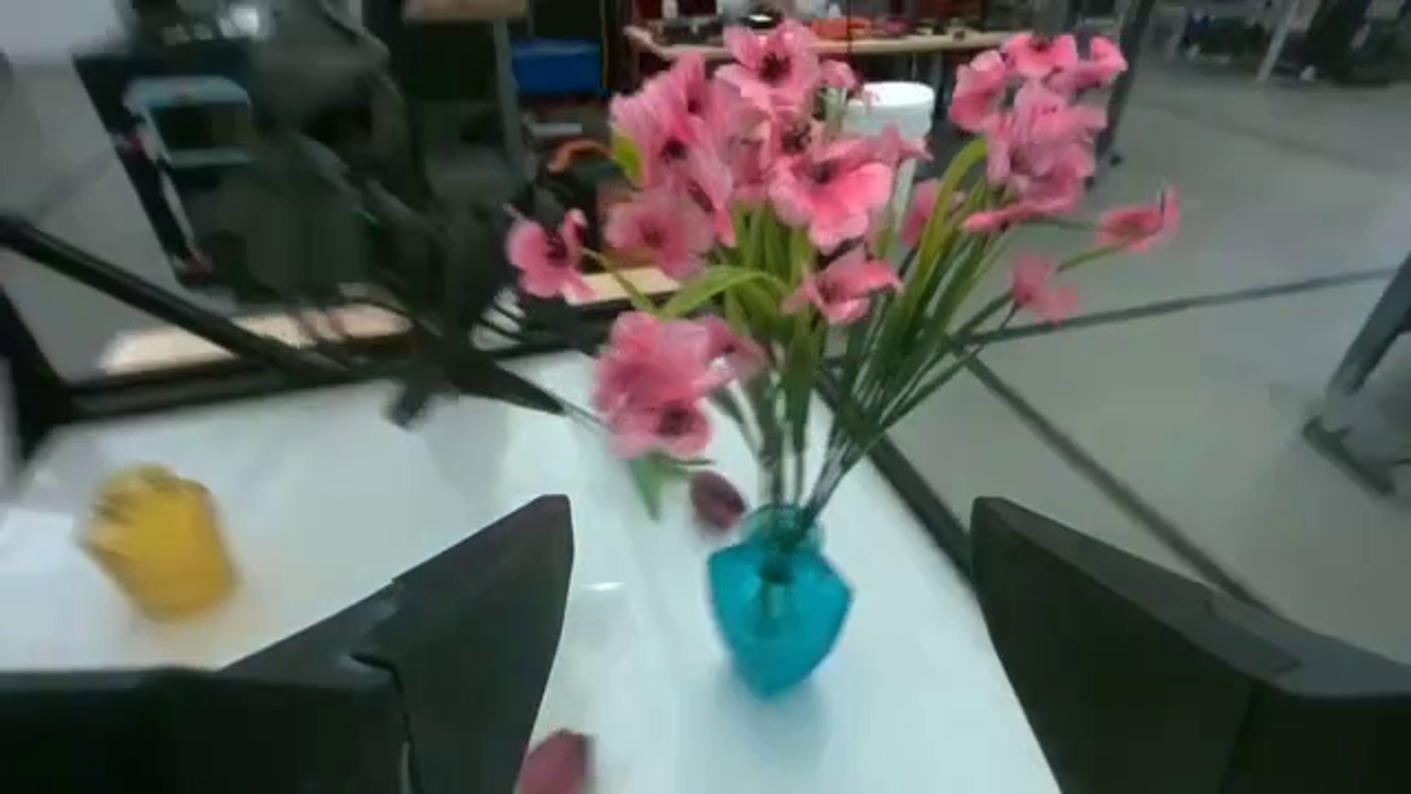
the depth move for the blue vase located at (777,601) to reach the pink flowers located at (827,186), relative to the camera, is closer
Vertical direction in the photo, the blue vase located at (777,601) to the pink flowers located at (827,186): up.
